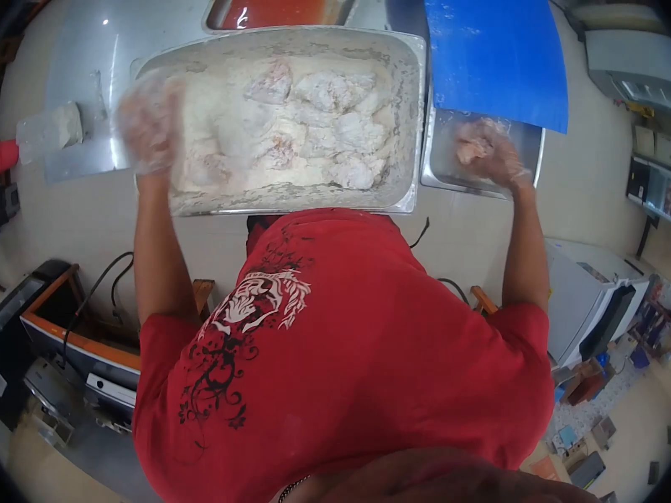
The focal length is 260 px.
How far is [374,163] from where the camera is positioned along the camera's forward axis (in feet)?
1.58

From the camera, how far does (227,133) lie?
17.02 inches

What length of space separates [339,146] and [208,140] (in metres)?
0.28

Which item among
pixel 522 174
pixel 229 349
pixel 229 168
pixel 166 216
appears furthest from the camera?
pixel 229 168

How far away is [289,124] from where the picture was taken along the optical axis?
478 millimetres

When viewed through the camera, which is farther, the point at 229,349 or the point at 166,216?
the point at 166,216

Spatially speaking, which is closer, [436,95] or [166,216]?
[166,216]

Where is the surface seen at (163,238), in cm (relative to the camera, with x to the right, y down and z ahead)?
(-23.8, -1.8, 30.3)

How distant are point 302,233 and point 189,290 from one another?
209 mm

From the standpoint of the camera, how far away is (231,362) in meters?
0.18

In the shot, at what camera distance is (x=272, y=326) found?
0.664ft

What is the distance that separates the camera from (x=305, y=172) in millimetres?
527

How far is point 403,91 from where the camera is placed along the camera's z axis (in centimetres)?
39.9

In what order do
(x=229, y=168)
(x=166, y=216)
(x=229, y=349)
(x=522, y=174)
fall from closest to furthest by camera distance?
(x=229, y=349), (x=166, y=216), (x=522, y=174), (x=229, y=168)

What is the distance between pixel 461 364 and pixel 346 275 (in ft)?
0.46

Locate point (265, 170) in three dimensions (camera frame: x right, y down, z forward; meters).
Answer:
(-0.144, -0.167, 0.502)

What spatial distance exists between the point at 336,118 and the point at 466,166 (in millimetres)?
285

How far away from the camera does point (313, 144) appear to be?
18.84 inches

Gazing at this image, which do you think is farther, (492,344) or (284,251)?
(284,251)

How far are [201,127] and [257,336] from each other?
46.2cm

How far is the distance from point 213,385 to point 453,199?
5.447 feet

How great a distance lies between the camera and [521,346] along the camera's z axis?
221 mm

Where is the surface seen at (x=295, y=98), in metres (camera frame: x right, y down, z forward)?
(-0.075, -0.292, 0.429)
